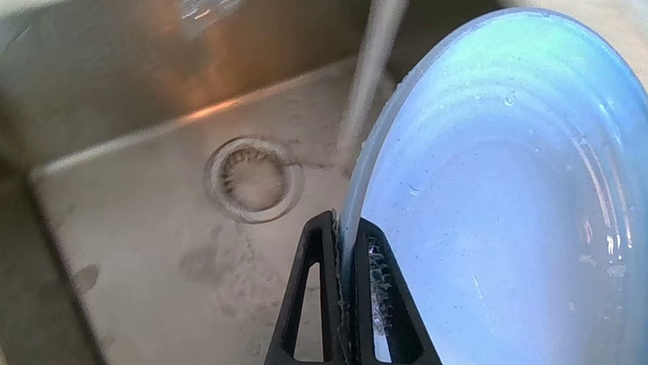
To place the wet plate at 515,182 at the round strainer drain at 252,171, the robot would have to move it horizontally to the left in the image.
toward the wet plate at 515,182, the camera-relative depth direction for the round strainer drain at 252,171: closer
